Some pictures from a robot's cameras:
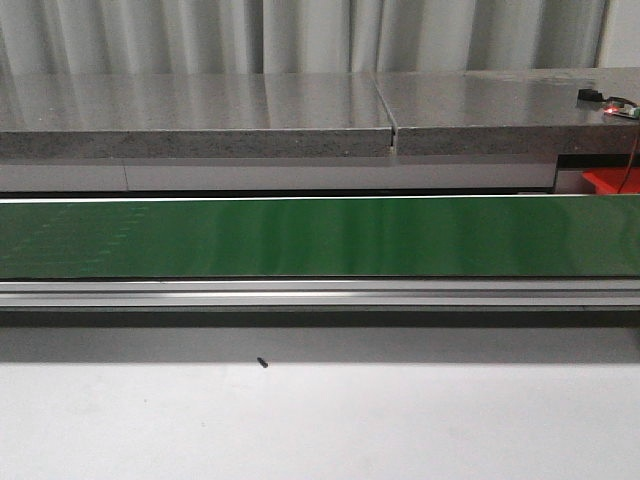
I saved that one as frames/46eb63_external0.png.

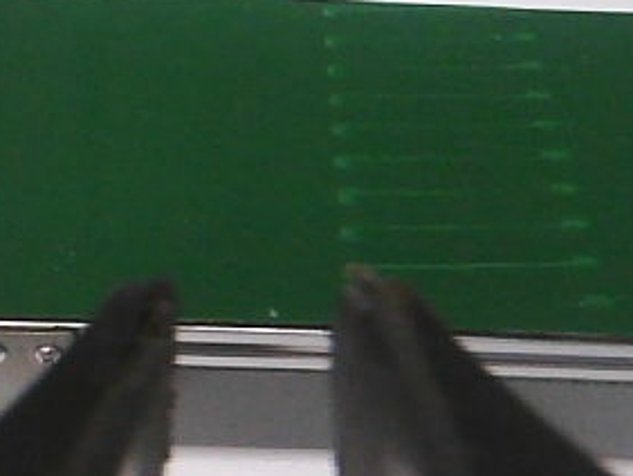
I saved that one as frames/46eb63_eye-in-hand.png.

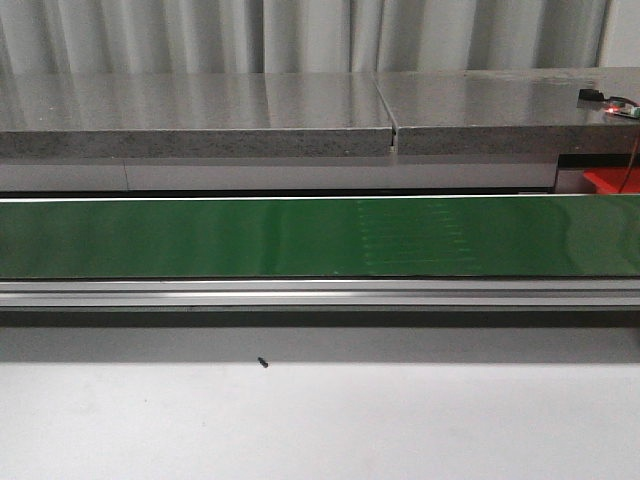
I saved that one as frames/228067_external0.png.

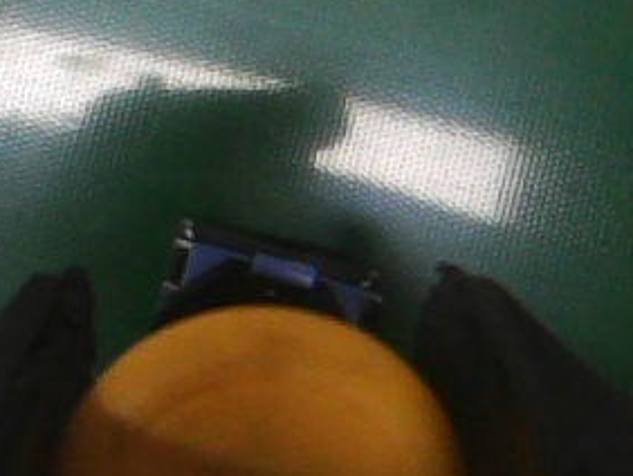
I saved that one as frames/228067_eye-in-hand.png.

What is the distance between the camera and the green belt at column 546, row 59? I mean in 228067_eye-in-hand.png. Roughly 17.0 cm.
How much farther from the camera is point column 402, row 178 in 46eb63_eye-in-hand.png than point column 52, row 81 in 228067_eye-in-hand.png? 20.1 cm.
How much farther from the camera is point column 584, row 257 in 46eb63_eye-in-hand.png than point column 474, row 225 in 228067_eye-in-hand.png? 18.3 cm.
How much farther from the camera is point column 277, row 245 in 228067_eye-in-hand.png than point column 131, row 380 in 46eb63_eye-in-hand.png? 4.8 cm.
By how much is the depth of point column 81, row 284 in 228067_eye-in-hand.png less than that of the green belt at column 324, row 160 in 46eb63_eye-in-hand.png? 24.3 cm.
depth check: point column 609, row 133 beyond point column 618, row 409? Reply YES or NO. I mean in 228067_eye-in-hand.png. YES.
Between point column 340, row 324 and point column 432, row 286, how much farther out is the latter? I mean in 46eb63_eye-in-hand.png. Roughly 22.1 cm.
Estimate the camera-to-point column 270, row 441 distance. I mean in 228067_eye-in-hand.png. Roughly 10.0 cm.
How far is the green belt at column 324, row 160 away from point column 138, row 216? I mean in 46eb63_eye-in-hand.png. Roughly 6.6 cm.
